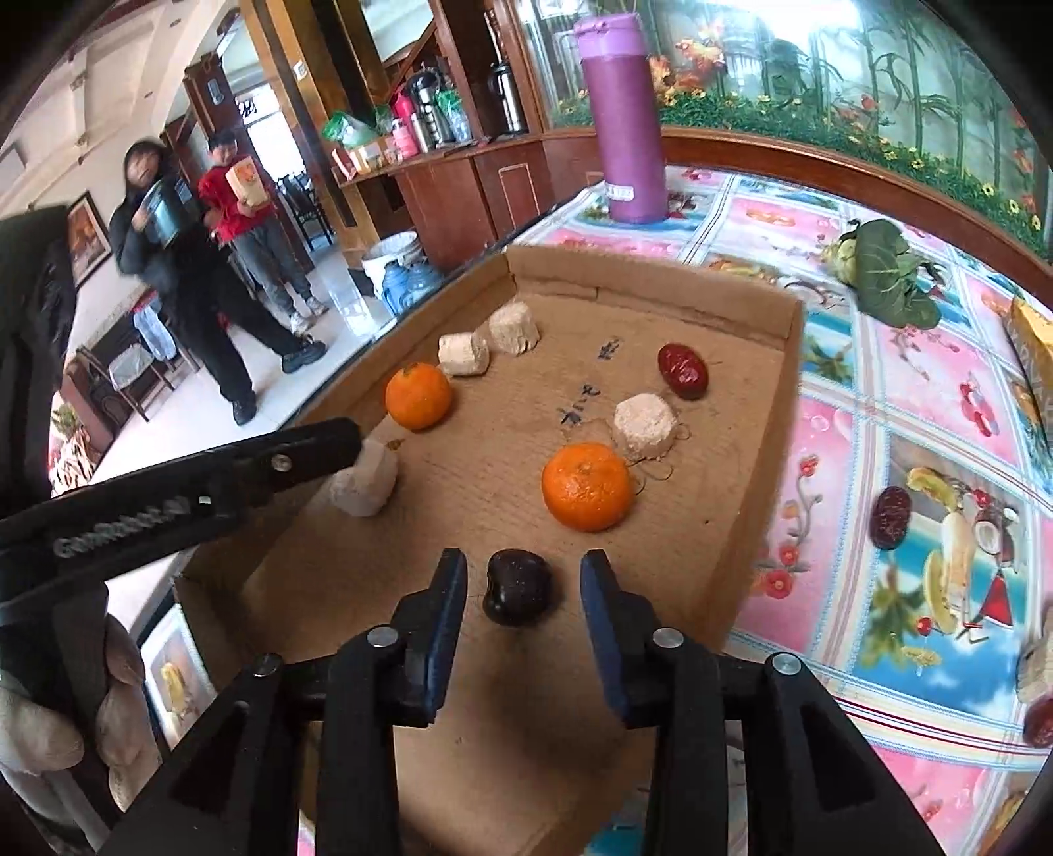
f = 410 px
The breadth of the dark fruit at pixel (517, 598) is about twenty-two millimetres.
From where the picture was taken, the dark fruit at pixel (517, 598) is about one hundred twenty-six millimetres away.
